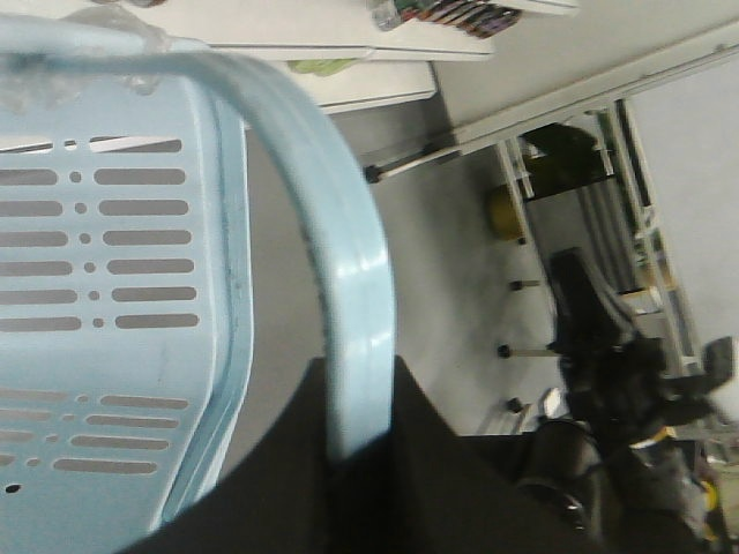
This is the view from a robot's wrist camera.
**Question:** camera to the point at <640, 97> distance pls
**Answer:** 1746 millimetres

**Question:** In this picture, how far from the camera is the point at <144, 106>?
**Answer:** 271 millimetres

**Question:** Can you measure the point at <714, 167> to the point at <582, 271>?
**Answer:** 1542 millimetres

